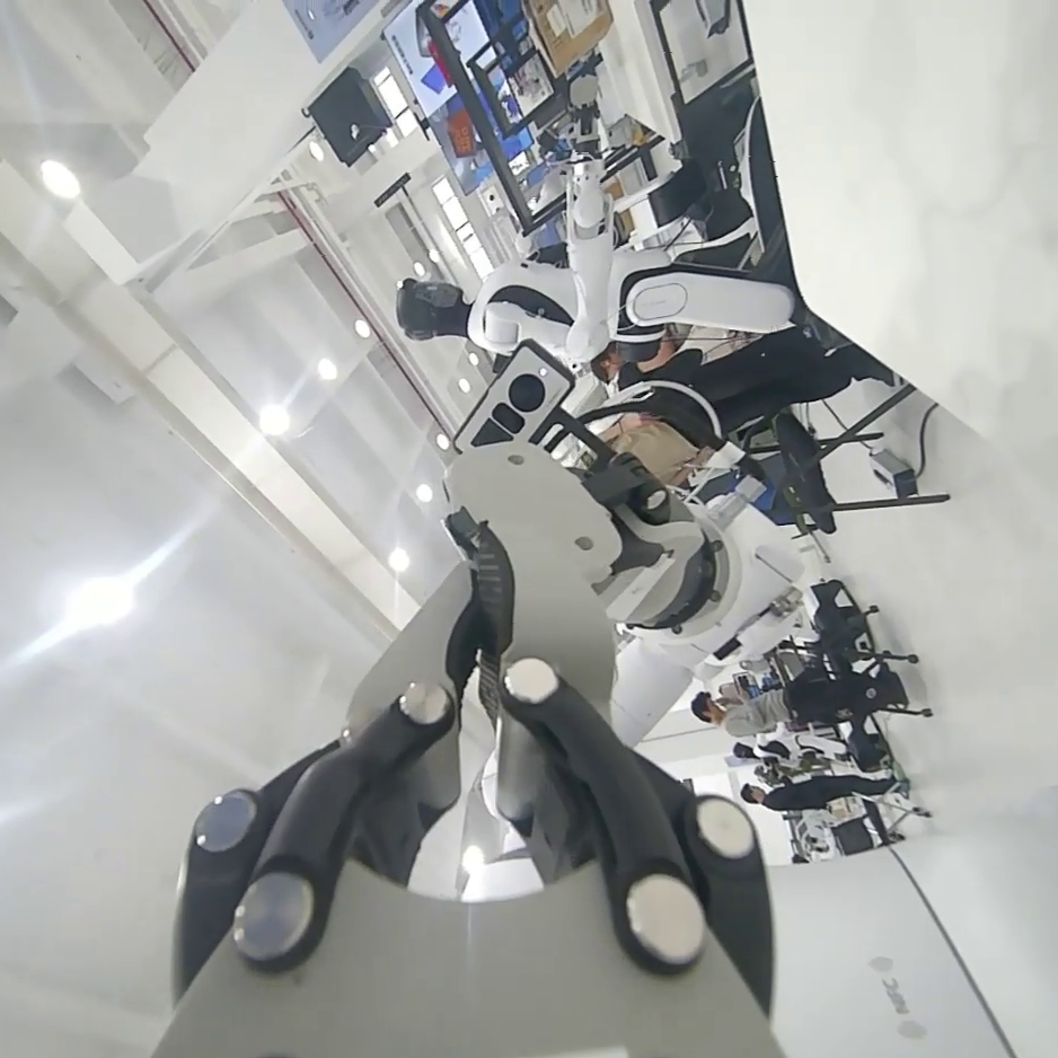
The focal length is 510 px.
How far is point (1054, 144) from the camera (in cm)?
16.6
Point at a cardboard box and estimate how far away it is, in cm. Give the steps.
Location: (567, 31)
Endpoints: (532, 38), (601, 38)
Size in the image = 601 - 532 = 69 px
Actual size ≈ 16.8 cm
Distance = focal length * actual size / size in the image = 510 * 16.8 / 69 = 124.2 cm
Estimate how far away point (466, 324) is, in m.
1.741
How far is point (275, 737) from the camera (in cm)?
491.1
